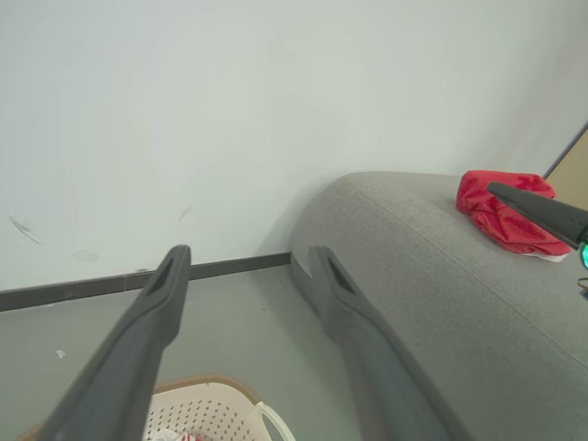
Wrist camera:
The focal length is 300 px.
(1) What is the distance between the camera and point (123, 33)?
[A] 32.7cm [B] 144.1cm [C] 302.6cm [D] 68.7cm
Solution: [A] 32.7cm
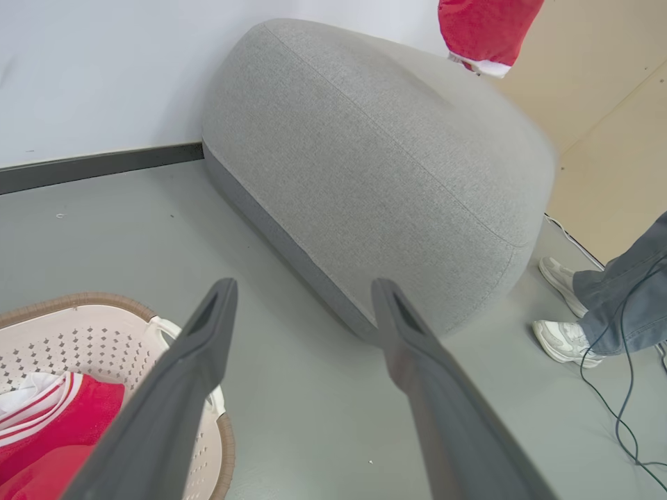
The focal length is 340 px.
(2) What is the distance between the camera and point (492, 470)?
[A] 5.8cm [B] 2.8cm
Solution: [A] 5.8cm
